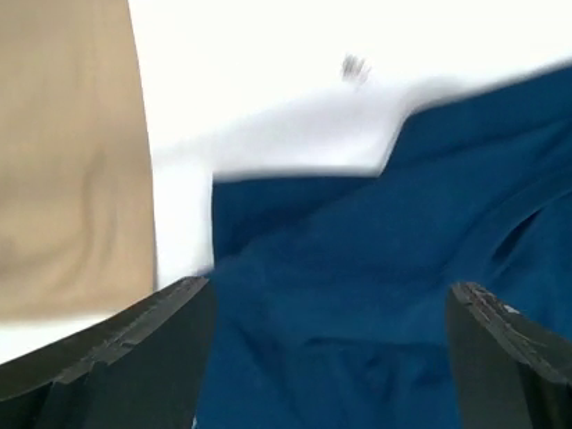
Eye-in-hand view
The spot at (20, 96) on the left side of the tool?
yes

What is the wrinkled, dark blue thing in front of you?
It is a piece of cloth or a garment.

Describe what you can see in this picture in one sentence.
Two dark gripper fingers reach over a rumpled dark blue cloth on a white surface, with a tan item at the left.

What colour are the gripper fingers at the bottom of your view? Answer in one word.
Black

